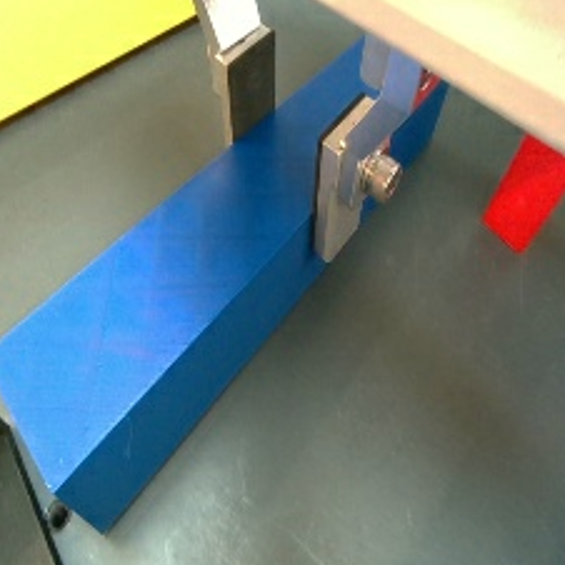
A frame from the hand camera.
In terms of depth, which comes first from the camera: point x=316, y=11 or point x=353, y=501?

Point x=353, y=501.

Would you say point x=111, y=141 or point x=293, y=481 is farther from the camera?

Point x=111, y=141.

How far into the scene is point x=153, y=266, counting from the camera? In centimetres, please. Roughly is fine.

11cm.

Is point x=26, y=326 nearer than 20cm to the camera or not? (Y/N)

Y.

Distance of point x=471, y=378 from the lens? In centimetres, please. Roughly is fine.

15cm.

